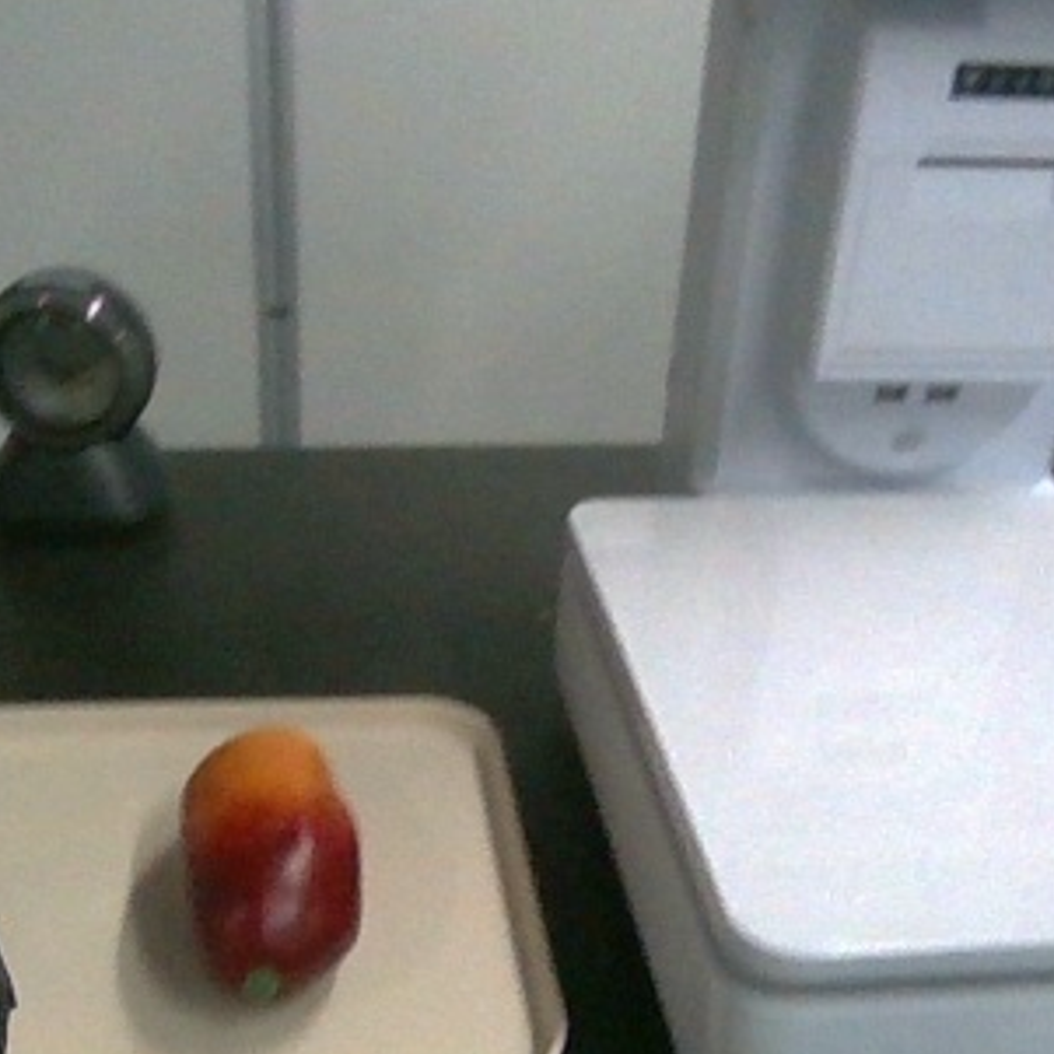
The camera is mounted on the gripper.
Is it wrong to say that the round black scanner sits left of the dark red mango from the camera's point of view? No
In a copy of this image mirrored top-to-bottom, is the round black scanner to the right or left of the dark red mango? Left
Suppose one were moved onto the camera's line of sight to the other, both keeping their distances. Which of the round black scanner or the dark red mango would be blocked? The round black scanner
